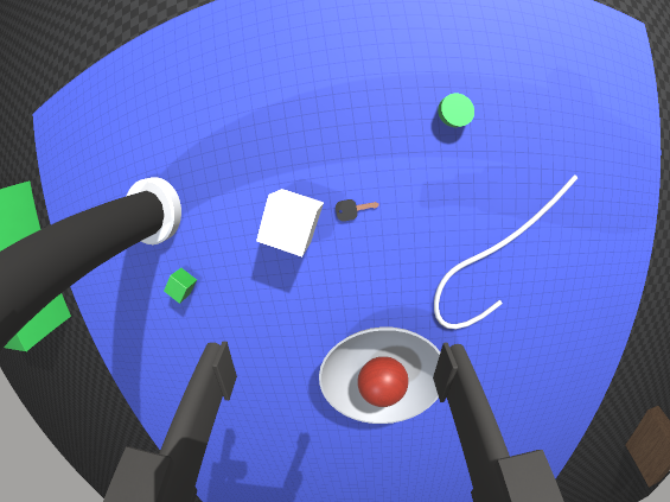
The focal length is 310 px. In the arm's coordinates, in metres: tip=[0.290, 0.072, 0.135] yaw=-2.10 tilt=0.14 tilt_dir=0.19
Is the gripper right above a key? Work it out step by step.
Key: pixel (351, 209)
Spot straight below the gripper: (354, 234)
Gap right in the picture ≈ -0.004 m
Gap up in the picture ≈ 0.029 m
Picture right, in the arm's axes = (cos(yaw), sin(yaw)) = (cos(-2.10), sin(-2.10)) = (-0.505, -0.863)
Picture up, in the arm's axes = (-sin(yaw), cos(yaw)) = (0.863, -0.505)
Move = gap right * picture right + gap up * picture up = -0.004 * (-0.505, -0.863) + 0.029 * (0.863, -0.505) = (0.027, -0.011) m
Target = tip + move = (0.290, 0.072) + (0.027, -0.011) = (0.317, 0.061) m
Length of the move = sqrt(0.027^2 + (-0.011)^2) = 0.029 m
Lined up (within 0.02 m)? 0.029 >= 0.02, so no
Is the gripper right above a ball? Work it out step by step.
Ball: pixel (382, 381)
Spot straight below the gripper: (354, 234)
Gap right in the picture ≈ 0.043 m
Gap up in the picture ≈ -0.163 m
Picture right, in the arm's axes = (cos(yaw), sin(yaw)) = (cos(-2.10), sin(-2.10)) = (-0.505, -0.863)
Picture up, in the arm's axes = (-sin(yaw), cos(yaw)) = (0.863, -0.505)
Move = gap right * picture right + gap up * picture up = 0.043 * (-0.505, -0.863) + (-0.163) * (0.863, -0.505) = (-0.162, 0.045) m
Target = tip + move = (0.290, 0.072) + (-0.162, 0.045) = (0.128, 0.117) m
Length of the move = sqrt((-0.162)^2 + 0.045^2) = 0.168 m
Lined up (within 0.02 m)? 0.168 >= 0.02, so no
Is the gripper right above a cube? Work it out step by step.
Cube: pixel (289, 221)
Spot straight below the gripper: (354, 234)
Gap right in the picture ≈ -0.063 m
Gap up in the picture ≈ 0.025 m
Picture right, in the arm's axes = (cos(yaw), sin(yaw)) = (cos(-2.10), sin(-2.10)) = (-0.505, -0.863)
Picture up, in the arm's axes = (-sin(yaw), cos(yaw)) = (0.863, -0.505)
Move = gap right * picture right + gap up * picture up = -0.063 * (-0.505, -0.863) + 0.025 * (0.863, -0.505) = (0.053, 0.042) m
Target = tip + move = (0.290, 0.072) + (0.053, 0.042) = (0.343, 0.114) m
Length of the move = sqrt(0.053^2 + 0.042^2) = 0.068 m
Lined up (within 0.02 m)? 0.068 >= 0.02, so no
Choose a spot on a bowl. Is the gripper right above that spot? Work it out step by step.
Bowl: pixel (367, 348)
Spot straight below the gripper: (354, 234)
Gap right in the picture ≈ 0.023 m
Gap up in the picture ≈ -0.156 m
Picture right, in the arm's axes = (cos(yaw), sin(yaw)) = (cos(-2.10), sin(-2.10)) = (-0.505, -0.863)
Picture up, in the arm's axes = (-sin(yaw), cos(yaw)) = (0.863, -0.505)
Move = gap right * picture right + gap up * picture up = 0.023 * (-0.505, -0.863) + (-0.156) * (0.863, -0.505) = (-0.146, 0.059) m
Target = tip + move = (0.290, 0.072) + (-0.146, 0.059) = (0.144, 0.131) m
Length of the move = sqrt((-0.146)^2 + 0.059^2) = 0.157 m
Lined up (within 0.02 m)? 0.157 >= 0.02, so no
